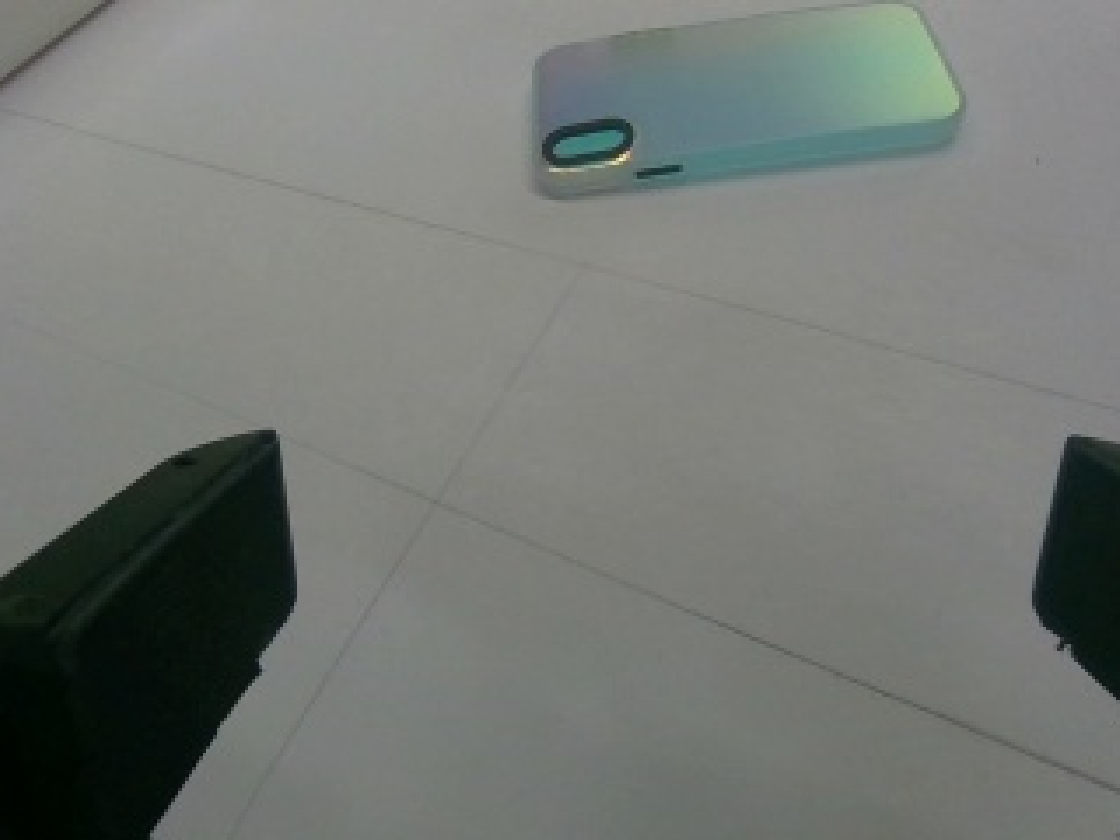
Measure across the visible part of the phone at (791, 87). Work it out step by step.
Real size ~ 14.7 cm
Edge pixels: (536, 122), (945, 67)
Size in the image = sqrt((945 - 536)**2 + (122 - 67)**2) = 413 px
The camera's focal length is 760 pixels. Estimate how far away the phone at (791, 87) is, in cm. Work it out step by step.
Distance from the camera = focal length * real size / size in the image = 760 * 14.7 / 413 = 27.1 cm
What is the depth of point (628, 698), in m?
0.178
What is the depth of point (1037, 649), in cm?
17.0
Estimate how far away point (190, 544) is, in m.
0.072
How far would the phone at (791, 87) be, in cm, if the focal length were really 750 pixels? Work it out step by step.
Distance from the camera = focal length * real size / size in the image = 750 * 14.7 / 413 = 26.7 cm
